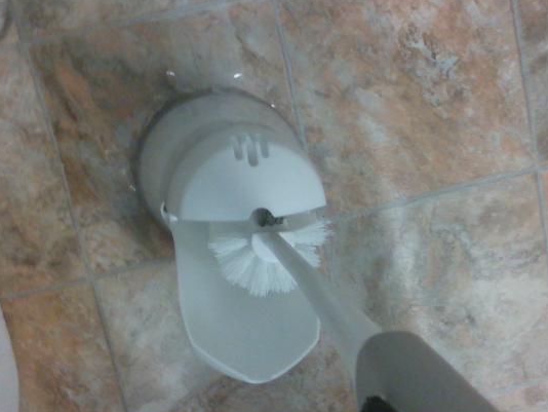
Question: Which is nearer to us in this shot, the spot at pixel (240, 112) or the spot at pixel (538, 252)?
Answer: The spot at pixel (240, 112)

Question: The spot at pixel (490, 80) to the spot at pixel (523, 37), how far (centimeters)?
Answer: 4.5 centimeters

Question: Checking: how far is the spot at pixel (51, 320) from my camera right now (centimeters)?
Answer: 52.8 centimeters

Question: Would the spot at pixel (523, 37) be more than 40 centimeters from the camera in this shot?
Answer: Yes

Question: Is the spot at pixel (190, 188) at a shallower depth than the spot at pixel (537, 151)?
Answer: Yes

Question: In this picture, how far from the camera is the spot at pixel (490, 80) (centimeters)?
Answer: 53.0 centimeters

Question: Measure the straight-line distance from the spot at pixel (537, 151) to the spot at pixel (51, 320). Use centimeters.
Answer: 44.0 centimeters

